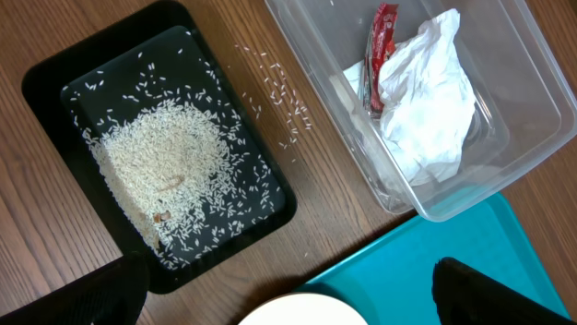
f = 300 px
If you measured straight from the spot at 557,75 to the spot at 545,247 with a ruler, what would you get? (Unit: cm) 24.4 centimeters
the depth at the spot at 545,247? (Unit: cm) 38.9 centimeters
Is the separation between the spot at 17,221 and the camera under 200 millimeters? nope
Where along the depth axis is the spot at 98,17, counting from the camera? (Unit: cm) 33.5 centimeters
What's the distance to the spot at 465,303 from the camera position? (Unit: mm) 78 millimeters
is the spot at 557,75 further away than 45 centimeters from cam nope
